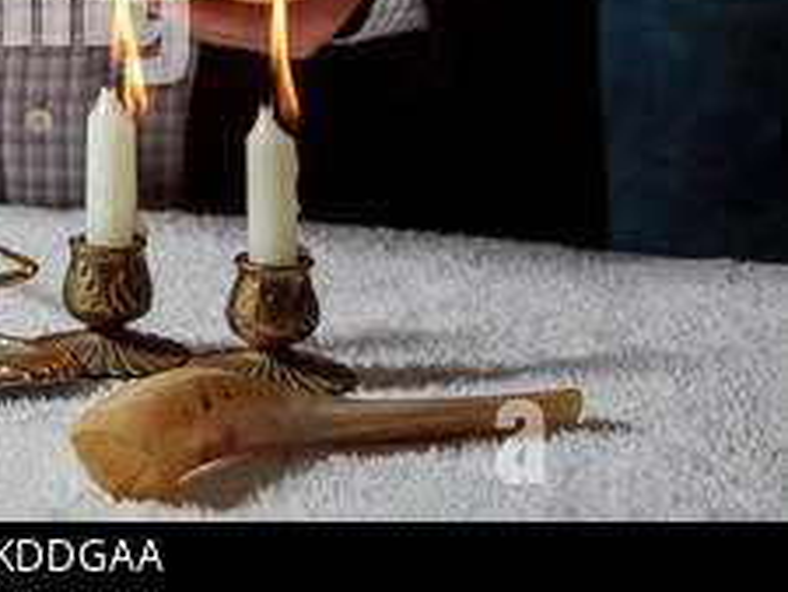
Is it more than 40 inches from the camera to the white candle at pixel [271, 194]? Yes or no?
yes
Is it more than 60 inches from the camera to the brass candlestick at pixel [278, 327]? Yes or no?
no
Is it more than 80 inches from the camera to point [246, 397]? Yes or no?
no
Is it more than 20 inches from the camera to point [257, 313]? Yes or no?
yes
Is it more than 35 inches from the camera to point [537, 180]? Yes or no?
yes
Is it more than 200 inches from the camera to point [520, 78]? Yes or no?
no
